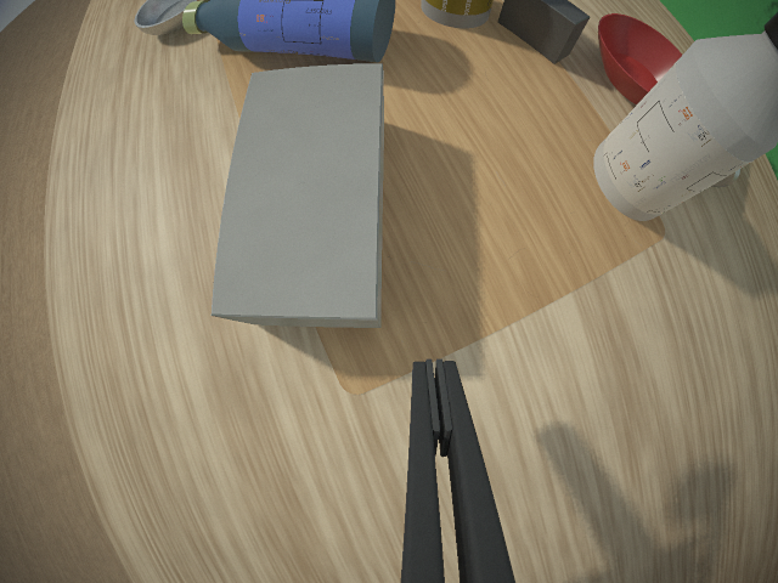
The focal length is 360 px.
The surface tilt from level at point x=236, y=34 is 81°.
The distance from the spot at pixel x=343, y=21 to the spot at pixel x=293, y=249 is 15.6 centimetres.
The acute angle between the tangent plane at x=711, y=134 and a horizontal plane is 89°.
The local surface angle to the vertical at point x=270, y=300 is 90°.
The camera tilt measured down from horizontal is 81°.
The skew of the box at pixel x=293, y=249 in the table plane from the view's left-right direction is 89°.
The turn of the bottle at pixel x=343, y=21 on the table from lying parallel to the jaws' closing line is 15°.
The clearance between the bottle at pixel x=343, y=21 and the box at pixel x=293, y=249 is 4.0 centimetres.
